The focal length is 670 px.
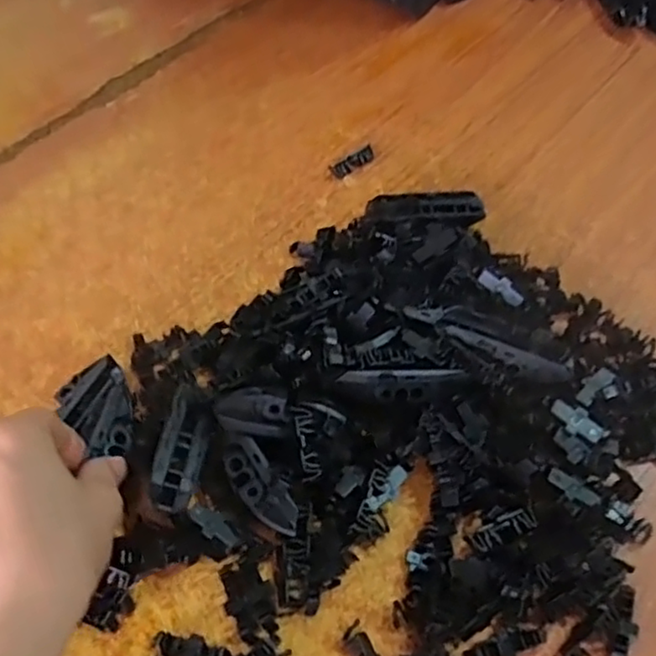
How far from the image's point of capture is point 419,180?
1.500 ft

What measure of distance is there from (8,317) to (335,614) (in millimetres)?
256

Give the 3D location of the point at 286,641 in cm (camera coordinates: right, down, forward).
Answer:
(-1.8, 13.8, 29.3)

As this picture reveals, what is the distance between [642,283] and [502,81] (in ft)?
0.672

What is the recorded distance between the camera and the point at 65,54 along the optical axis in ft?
1.787

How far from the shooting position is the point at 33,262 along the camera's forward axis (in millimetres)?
421

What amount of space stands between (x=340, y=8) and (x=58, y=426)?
433 mm

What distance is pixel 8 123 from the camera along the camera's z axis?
1.639ft

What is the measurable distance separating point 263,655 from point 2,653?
0.383ft

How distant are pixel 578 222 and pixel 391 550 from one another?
0.245m

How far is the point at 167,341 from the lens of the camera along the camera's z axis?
1.251 ft

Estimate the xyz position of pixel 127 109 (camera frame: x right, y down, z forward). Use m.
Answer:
(-0.152, -0.166, 0.508)

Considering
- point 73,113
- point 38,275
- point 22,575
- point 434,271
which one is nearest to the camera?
point 22,575

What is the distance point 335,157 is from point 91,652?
336 mm

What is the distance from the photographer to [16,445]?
0.827ft

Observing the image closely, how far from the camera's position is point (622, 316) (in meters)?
0.388

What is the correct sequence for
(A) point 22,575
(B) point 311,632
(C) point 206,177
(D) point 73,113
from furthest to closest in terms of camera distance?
(D) point 73,113 > (C) point 206,177 > (B) point 311,632 > (A) point 22,575

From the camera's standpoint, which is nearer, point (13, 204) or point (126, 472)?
point (126, 472)

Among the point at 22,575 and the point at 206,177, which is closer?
the point at 22,575

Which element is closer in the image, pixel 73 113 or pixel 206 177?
pixel 206 177

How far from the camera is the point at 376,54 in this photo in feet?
1.758

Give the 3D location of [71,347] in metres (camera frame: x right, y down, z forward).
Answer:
(-0.147, 0.011, 0.385)

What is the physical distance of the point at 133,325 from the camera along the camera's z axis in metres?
0.394
